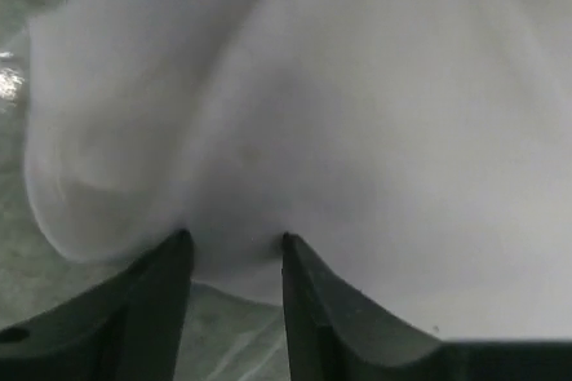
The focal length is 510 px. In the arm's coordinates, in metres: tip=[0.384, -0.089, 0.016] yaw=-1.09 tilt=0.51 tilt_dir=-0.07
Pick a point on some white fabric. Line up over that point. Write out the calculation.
White fabric: at (402, 70)
Going straight down, the gripper lands at: (225, 233)
Error right in the image ≈ 0.051 m
Error up in the image ≈ 0.049 m
Image right, in the arm's axes = (cos(yaw), sin(yaw)) = (cos(-1.09), sin(-1.09)) = (0.462, -0.887)
Image up, in the arm's axes = (-sin(yaw), cos(yaw)) = (0.887, 0.462)
Move = error right × image right + error up × image up = 0.051 × (0.462, -0.887) + 0.049 × (0.887, 0.462) = (0.067, -0.023) m
Goal = tip + move = (0.384, -0.089) + (0.067, -0.023) = (0.451, -0.112) m
Length of the move = √(0.067² + (-0.023)²) = 0.071 m
Lined up before moving (within 0.02 m)? 0.071 ≥ 0.02, so no
